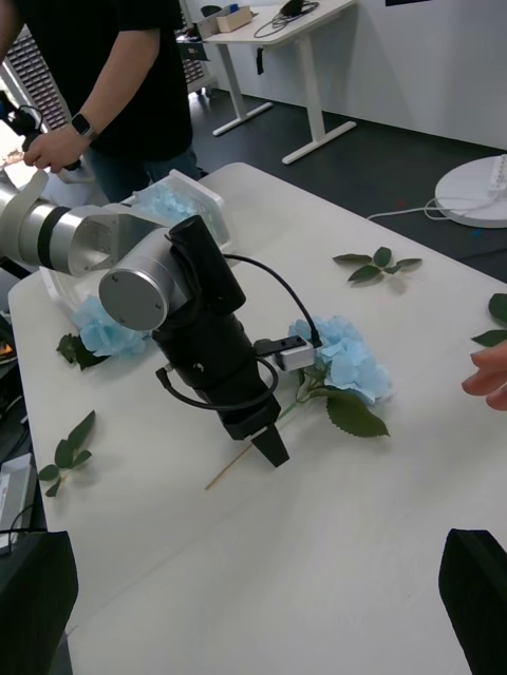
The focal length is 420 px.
From where this photo was taken, how far away is the surface at (x=432, y=424)? Measure in cm. Round it.
Answer:
It's about 49 centimeters away.
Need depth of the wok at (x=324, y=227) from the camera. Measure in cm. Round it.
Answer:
No wok in view, so I can't say.
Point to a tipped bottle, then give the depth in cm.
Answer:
The camera can't see the tipped bottle from here.
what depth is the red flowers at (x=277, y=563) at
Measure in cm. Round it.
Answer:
I can't see the red flowers here.
